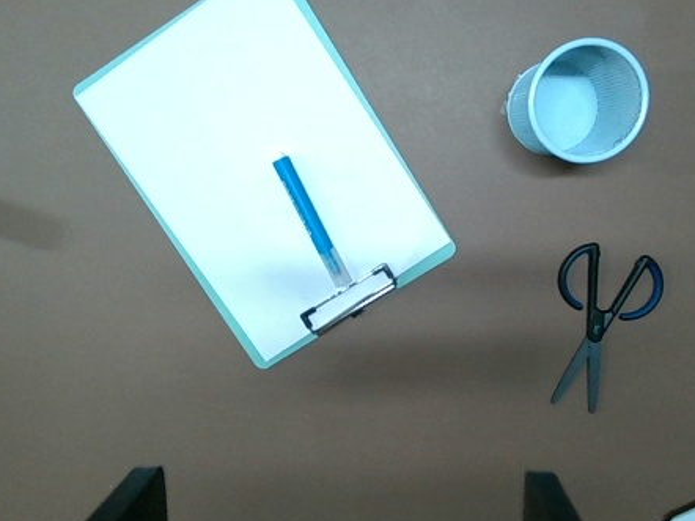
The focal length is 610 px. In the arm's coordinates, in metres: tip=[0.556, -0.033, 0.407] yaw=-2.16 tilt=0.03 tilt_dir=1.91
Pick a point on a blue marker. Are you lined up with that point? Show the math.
Blue marker: pixel (283, 167)
Where the gripper would land: (382, 269)
Gap right in the picture ≈ -0.086 m
Gap up in the picture ≈ 0.094 m
Picture right, in the arm's axes = (cos(yaw), sin(yaw)) = (cos(-2.16), sin(-2.16)) = (-0.556, -0.831)
Picture up, in the arm's axes = (-sin(yaw), cos(yaw)) = (0.831, -0.556)
Move = gap right * picture right + gap up * picture up = -0.086 * (-0.556, -0.831) + 0.094 * (0.831, -0.556) = (0.126, 0.019) m
Target = tip + move = (0.556, -0.033) + (0.126, 0.019) = (0.682, -0.014) m
Length of the move = sqrt(0.126^2 + 0.019^2) = 0.127 m
Lined up (within 0.02 m)? 0.127 >= 0.02, so no
